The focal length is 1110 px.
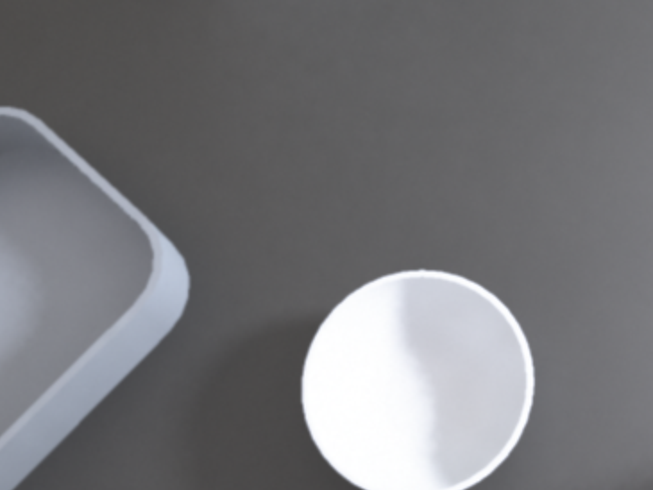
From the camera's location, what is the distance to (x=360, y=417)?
0.715 meters

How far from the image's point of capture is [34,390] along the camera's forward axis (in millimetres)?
774

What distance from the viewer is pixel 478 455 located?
0.683m

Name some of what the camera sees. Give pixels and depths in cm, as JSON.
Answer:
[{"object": "bowl", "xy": [417, 385], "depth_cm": 72.0}]

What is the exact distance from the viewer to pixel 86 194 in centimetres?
81.9

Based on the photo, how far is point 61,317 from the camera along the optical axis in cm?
78.9

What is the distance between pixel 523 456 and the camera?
69.4 cm

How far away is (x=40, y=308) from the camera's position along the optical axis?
79.4 cm

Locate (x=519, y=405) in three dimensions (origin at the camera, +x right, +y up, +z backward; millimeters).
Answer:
(119, -99, -674)

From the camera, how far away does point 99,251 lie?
0.801 metres
